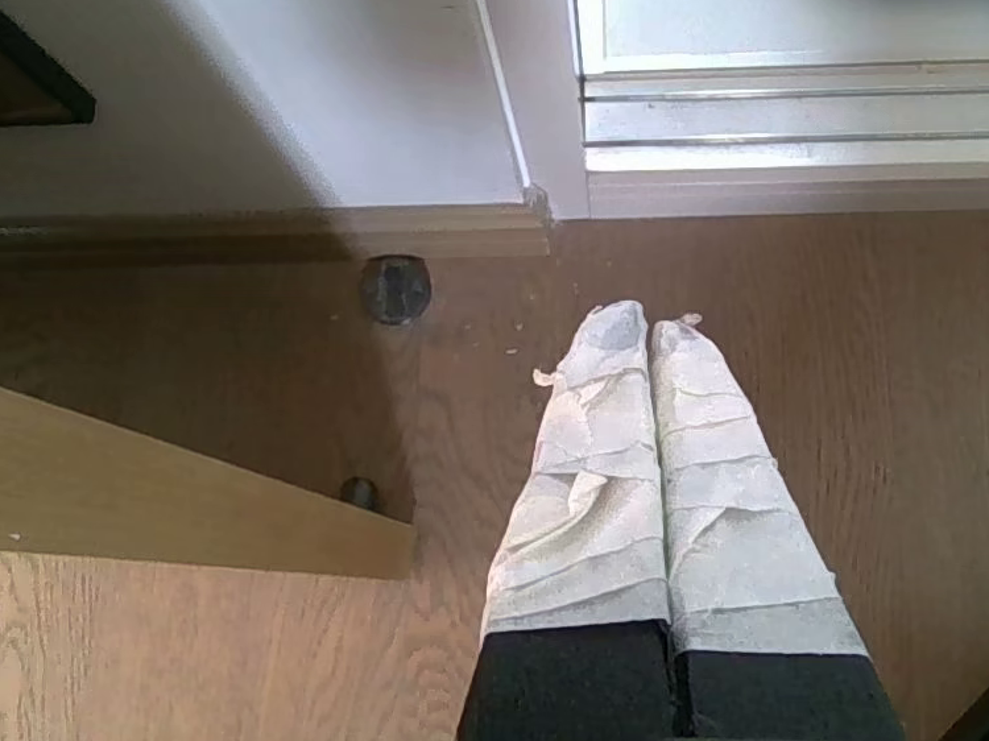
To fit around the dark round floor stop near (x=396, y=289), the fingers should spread 2.5 inches.
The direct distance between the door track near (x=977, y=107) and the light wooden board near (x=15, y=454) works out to 27.7 inches.
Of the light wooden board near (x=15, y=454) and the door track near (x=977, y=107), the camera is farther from the door track.
